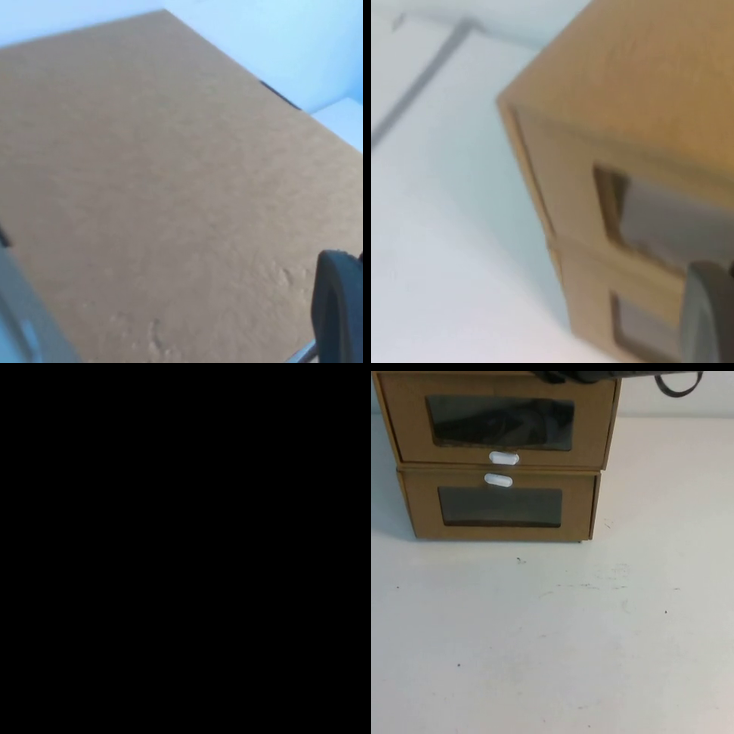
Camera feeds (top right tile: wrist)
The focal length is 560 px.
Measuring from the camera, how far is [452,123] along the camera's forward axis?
762 mm

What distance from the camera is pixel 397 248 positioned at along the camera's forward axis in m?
0.630

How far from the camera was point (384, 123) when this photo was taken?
2.566ft

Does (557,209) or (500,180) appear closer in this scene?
(557,209)

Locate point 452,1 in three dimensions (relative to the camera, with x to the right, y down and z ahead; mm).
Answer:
(-152, -274, 857)

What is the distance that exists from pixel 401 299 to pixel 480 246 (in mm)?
100

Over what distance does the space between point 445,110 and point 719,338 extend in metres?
0.741

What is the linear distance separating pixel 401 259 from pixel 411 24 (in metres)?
0.493

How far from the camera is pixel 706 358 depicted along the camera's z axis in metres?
0.065

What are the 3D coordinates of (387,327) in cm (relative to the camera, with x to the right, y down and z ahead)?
(-16.8, 14.9, 56.1)

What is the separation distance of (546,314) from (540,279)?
0.040 meters

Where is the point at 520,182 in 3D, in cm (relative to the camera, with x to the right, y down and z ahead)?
(-3.8, 0.0, 66.2)

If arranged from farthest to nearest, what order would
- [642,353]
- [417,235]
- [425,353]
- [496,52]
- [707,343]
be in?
[496,52], [417,235], [425,353], [642,353], [707,343]

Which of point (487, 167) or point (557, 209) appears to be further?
point (487, 167)

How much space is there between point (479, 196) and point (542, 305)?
171 mm

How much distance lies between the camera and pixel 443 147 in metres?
0.732

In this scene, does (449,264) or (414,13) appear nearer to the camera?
(449,264)

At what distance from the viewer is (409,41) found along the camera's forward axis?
0.920 metres

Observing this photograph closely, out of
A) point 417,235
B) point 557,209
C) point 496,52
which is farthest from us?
point 496,52

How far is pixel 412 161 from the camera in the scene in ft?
2.384

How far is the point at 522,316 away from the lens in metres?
0.540

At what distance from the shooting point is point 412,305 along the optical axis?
22.60 inches

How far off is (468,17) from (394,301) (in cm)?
47.5
